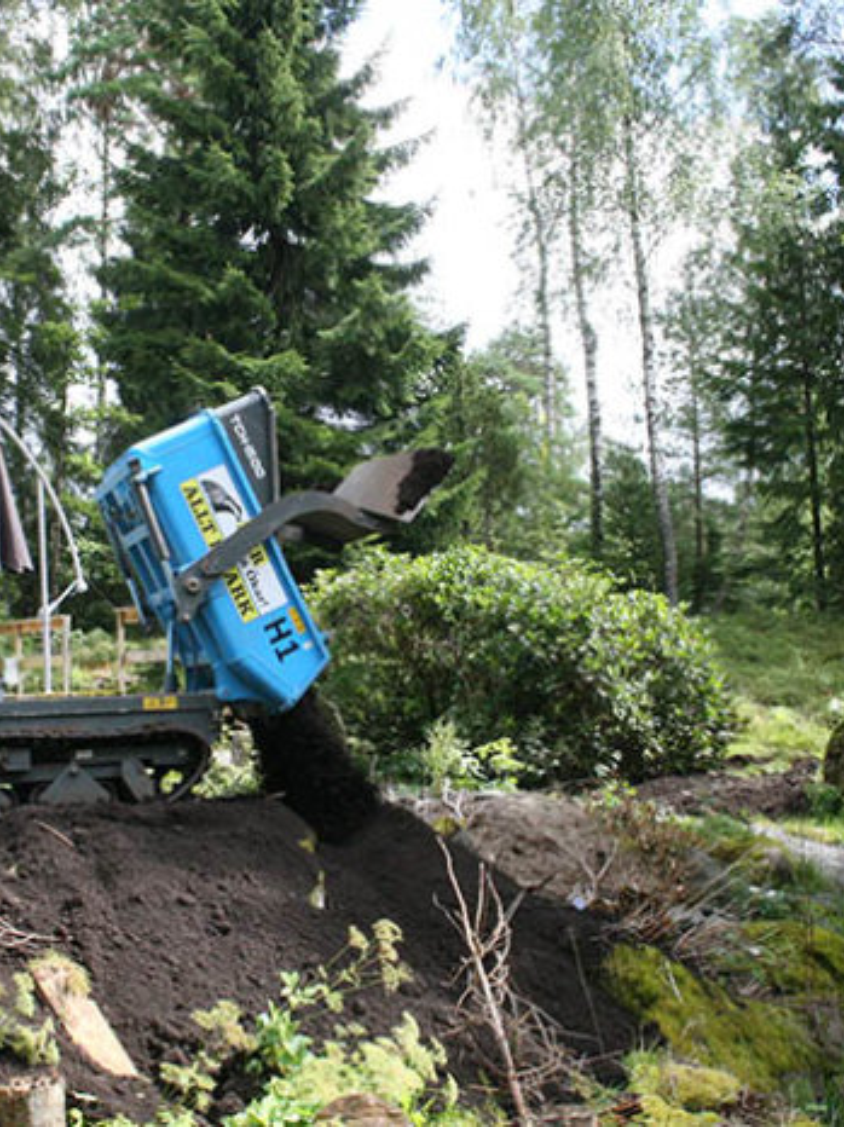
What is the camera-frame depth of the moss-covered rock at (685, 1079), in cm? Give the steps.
Opposite edges: (627, 1078), (746, 1090)
Physical span parallel to the image plane ≈ 34.0 cm
Span in pixels = √((746 - 627)² + (1090 - 1078)²) = 120 px
Focal length ≈ 1180 px
Depth = focal length × physical span / span in pixels = 1180 × 34.0 / 120 = 334.3 cm
